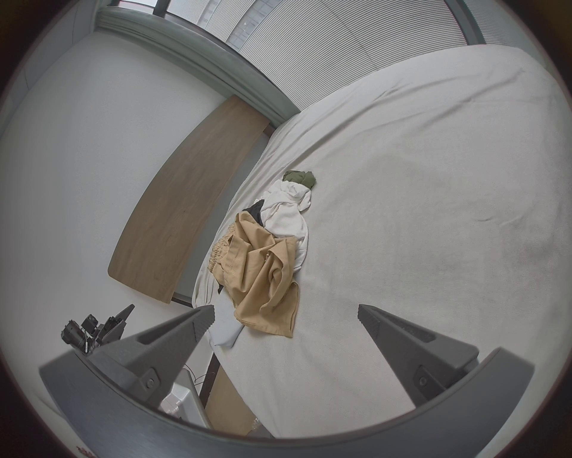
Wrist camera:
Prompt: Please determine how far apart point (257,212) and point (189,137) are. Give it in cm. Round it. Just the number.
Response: 79

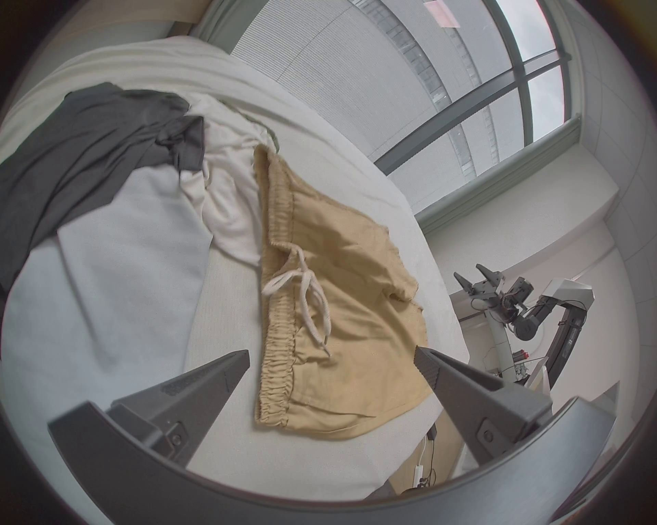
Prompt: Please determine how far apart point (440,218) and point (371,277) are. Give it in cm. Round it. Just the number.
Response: 193

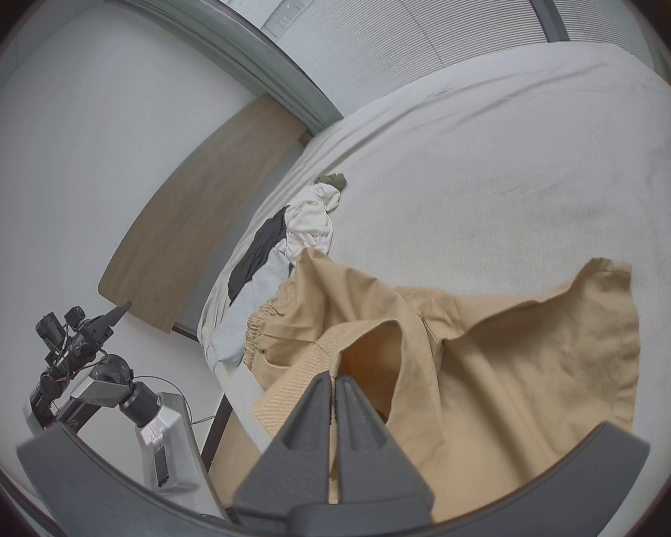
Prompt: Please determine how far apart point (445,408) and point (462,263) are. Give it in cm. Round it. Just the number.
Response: 15

